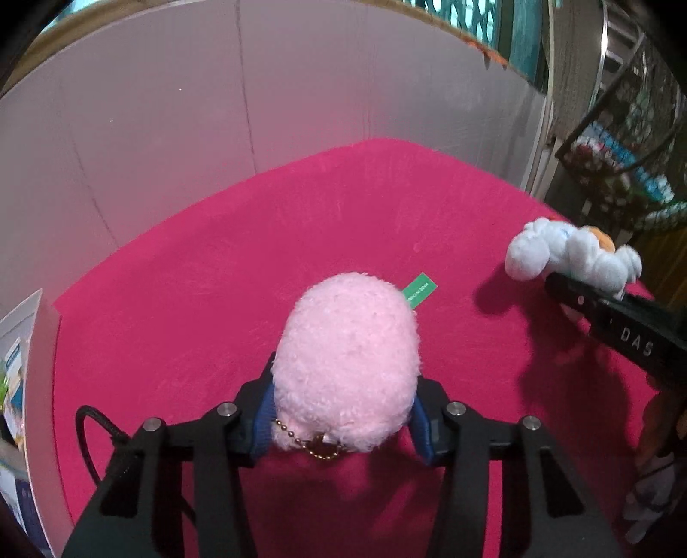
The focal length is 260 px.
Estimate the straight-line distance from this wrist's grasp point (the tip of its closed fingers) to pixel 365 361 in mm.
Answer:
45

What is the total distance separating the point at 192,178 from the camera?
249 mm

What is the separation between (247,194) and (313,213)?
3.66 inches

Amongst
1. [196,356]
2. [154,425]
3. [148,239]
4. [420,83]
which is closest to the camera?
[154,425]

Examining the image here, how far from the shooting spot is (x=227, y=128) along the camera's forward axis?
0.24 m

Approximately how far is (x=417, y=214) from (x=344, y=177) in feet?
0.35

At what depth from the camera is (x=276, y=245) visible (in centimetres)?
21.7

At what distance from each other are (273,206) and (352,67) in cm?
25.4

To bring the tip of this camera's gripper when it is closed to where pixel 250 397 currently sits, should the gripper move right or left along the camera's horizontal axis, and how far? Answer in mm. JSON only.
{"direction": "left", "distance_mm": 32}

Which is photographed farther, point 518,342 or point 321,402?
point 518,342

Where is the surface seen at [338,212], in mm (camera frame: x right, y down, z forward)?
(-2, -74, 248)

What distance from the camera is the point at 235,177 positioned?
0.948 feet

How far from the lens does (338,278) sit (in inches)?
4.50

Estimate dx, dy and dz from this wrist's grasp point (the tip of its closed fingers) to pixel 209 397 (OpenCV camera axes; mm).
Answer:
(-78, 30, 2)

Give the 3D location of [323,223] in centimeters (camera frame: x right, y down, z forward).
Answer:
(-1.6, -6.0, 23.7)

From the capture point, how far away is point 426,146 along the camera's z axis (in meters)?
0.52

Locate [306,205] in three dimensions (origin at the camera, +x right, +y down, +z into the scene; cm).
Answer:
(-3.5, -8.4, 25.7)

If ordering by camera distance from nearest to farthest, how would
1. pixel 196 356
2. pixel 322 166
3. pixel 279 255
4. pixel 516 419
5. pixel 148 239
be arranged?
pixel 516 419 → pixel 196 356 → pixel 279 255 → pixel 148 239 → pixel 322 166

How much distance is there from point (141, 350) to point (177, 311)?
0.04 m

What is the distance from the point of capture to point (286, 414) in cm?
8.7

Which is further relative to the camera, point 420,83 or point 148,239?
point 420,83

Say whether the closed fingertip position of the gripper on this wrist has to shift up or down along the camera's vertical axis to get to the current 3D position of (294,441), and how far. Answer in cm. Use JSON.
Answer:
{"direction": "down", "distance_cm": 2.0}

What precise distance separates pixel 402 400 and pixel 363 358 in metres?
0.02

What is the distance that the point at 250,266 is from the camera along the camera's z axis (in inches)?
7.92

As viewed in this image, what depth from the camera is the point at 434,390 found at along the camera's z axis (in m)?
0.09

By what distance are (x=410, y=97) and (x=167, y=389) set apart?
0.55 metres

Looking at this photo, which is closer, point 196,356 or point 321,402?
point 321,402
